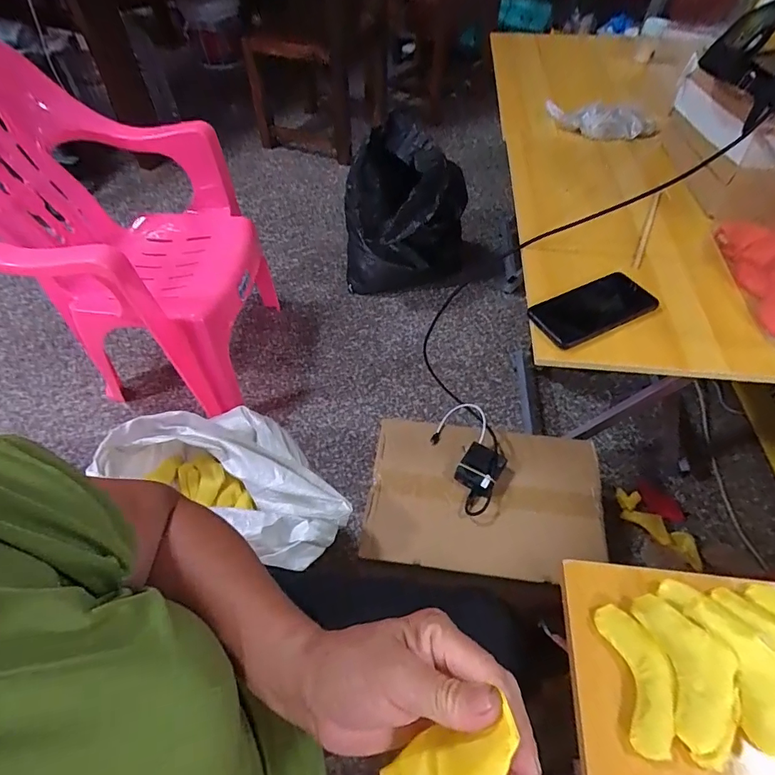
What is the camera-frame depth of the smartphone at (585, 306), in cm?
57.4
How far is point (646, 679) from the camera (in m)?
0.36
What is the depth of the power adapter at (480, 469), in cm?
82.3
